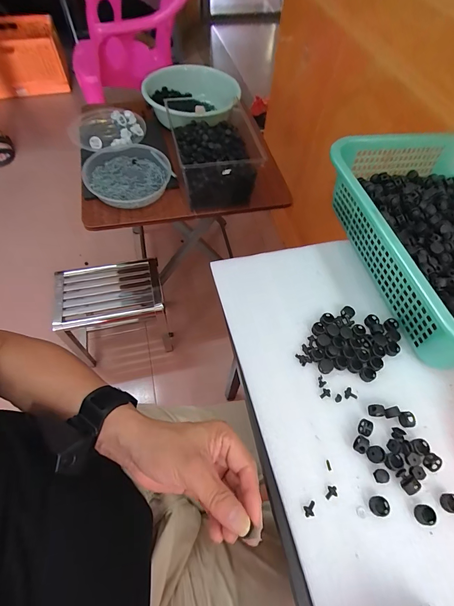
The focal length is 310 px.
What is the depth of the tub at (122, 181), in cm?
85.5
